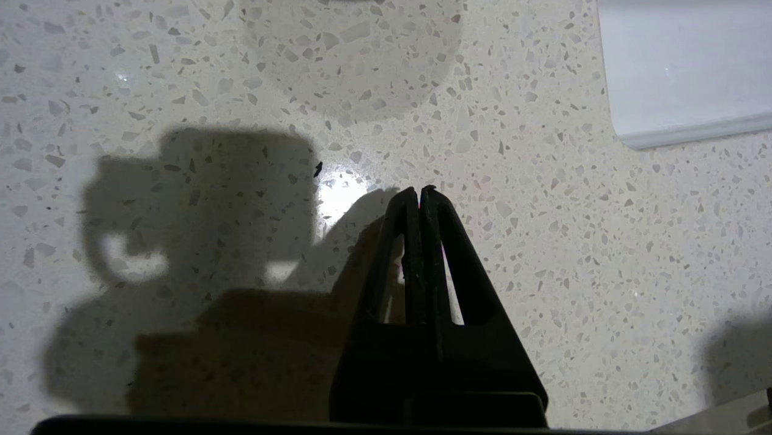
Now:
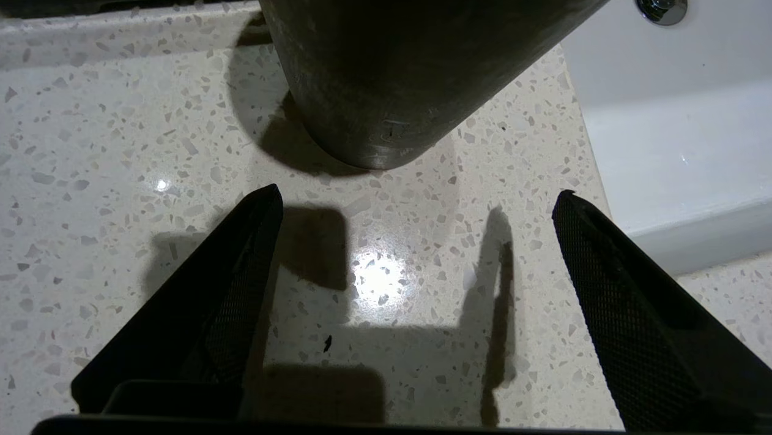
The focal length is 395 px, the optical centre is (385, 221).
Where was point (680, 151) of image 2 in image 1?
[666, 61]
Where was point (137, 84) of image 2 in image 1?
out of view
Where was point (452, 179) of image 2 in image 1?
[456, 18]
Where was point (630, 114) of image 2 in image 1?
[626, 16]
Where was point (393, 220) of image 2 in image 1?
[392, 51]
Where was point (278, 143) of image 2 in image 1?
out of view
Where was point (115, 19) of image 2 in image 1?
out of view
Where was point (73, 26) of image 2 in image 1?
out of view
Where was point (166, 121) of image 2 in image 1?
out of view
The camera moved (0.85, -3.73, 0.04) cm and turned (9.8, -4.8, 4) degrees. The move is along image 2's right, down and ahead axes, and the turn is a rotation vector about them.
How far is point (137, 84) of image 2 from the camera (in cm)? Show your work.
In image 1: out of view, so can't triangulate
Depth by eye ≈ 14.6 cm
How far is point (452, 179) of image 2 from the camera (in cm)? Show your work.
In image 1: (456, 18)
Lens distortion: small
With the camera's turn undone = (456, 18) rotated by (-9.8, 4.8, -4) degrees = (473, 89)
Parallax in y = 89 − 179 = -90 px
Pixels from centre = 89 − 221 = -132 px
Depth = (focal length × move down − pixels from centre × move ahead) / parallax = (395 × (-3.73) − (-132) × 0.04) / (-90) = (-1473.35 − (-5.28)) / (-90) = -1468.07 / (-90) = 16.3 cm
